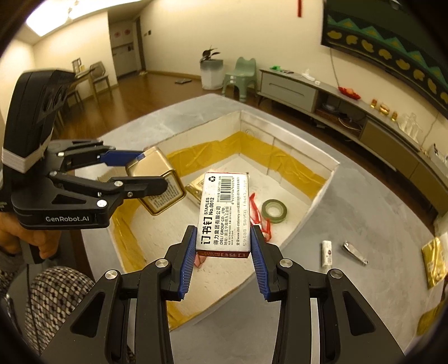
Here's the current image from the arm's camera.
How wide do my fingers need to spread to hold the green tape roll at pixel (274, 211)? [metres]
0.048 m
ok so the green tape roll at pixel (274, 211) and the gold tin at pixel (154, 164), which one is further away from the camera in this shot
the green tape roll
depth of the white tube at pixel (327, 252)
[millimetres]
237 mm
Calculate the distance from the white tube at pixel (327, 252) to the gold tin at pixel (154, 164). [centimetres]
28.9 cm
